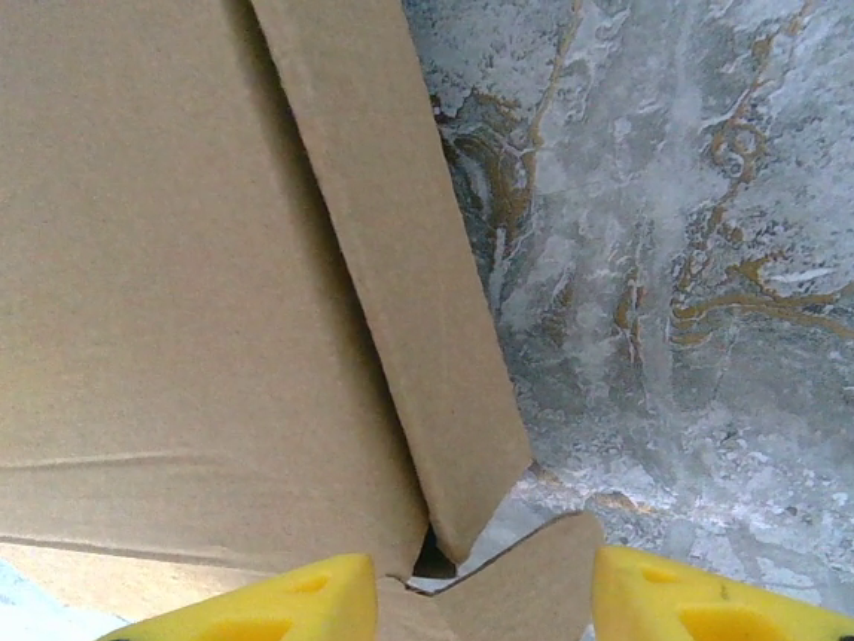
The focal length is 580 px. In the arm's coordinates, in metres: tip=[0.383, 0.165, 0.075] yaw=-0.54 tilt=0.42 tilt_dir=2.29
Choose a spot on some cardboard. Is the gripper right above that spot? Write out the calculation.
Cardboard: pixel (256, 385)
Spot straight below the gripper: (574, 429)
Error right in the picture ≈ -0.053 m
Error up in the picture ≈ 0.022 m
Picture right, in the arm's axes = (cos(yaw), sin(yaw)) = (cos(-0.54), sin(-0.54)) = (0.858, -0.514)
Picture up, in the arm's axes = (-sin(yaw), cos(yaw)) = (0.514, 0.858)
Move = error right × picture right + error up × picture up = -0.053 × (0.858, -0.514) + 0.022 × (0.514, 0.858) = (-0.034, 0.046) m
Target = tip + move = (0.383, 0.165) + (-0.034, 0.046) = (0.349, 0.211) m
Length of the move = √((-0.034)² + 0.046²) = 0.057 m
Lined up (within 0.02 m)? 0.057 ≥ 0.02, so no
